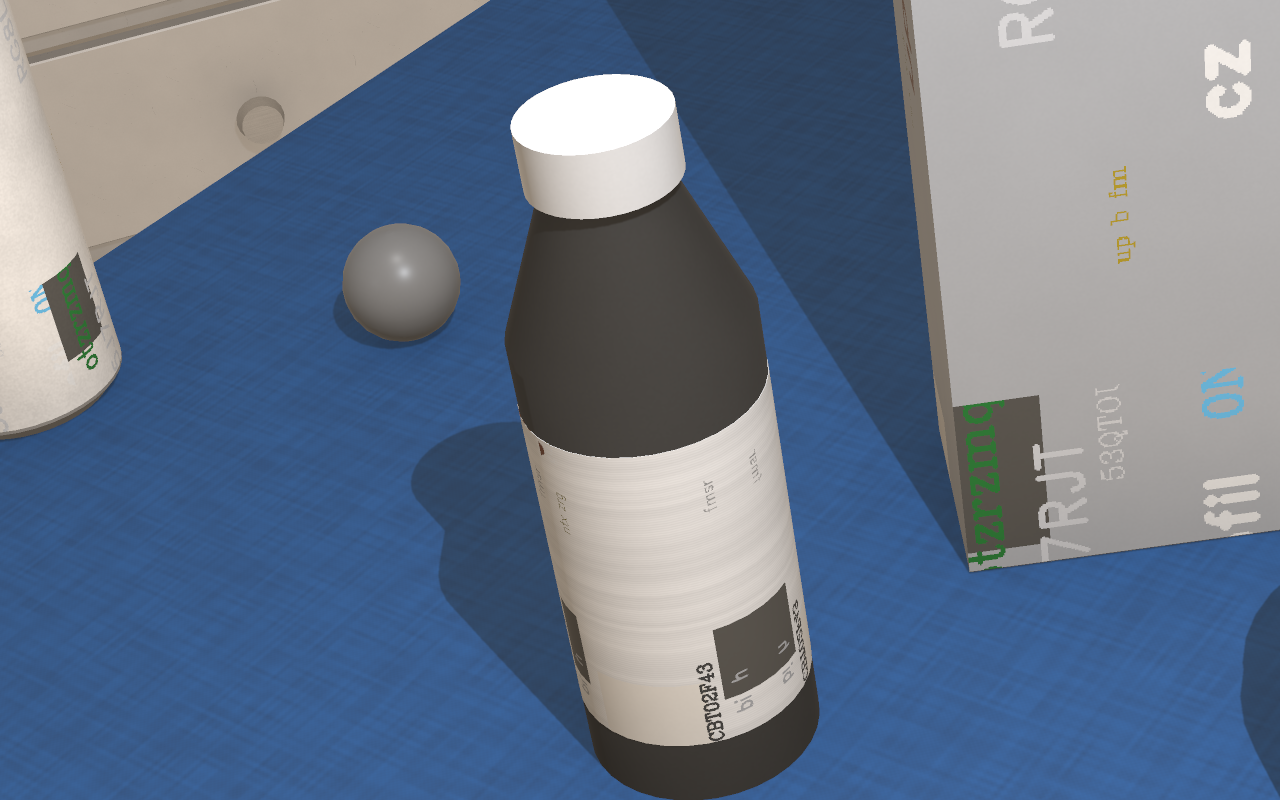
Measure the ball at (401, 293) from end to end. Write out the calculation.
Actual size ≈ 3.1 cm
Endpoints: (401, 223), (401, 340)
Size in the image = 340 - 223 = 117 px
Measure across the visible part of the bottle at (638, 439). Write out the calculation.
Actual size ≈ 4.7 cm
Endpoints: (530, 463), (774, 411)
Size in the image = √((774 - 530)² + (463 - 411)²) = 249 px
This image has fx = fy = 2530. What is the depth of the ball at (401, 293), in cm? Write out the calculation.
Depth = focal length × actual size / size in the image = 2530 × 3.1 / 117 = 67.0 cm
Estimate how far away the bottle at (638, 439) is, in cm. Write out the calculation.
Depth = focal length × actual size / size in the image = 2530 × 4.7 / 249 = 47.8 cm
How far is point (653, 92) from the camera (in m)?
0.457
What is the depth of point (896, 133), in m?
0.731
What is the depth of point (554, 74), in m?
0.796
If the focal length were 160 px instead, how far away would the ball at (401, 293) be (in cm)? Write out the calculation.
Depth = focal length × actual size / size in the image = 160 × 3.1 / 117 = 4.2 cm
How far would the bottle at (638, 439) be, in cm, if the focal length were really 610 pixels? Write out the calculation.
Depth = focal length × actual size / size in the image = 610 × 4.7 / 249 = 11.5 cm
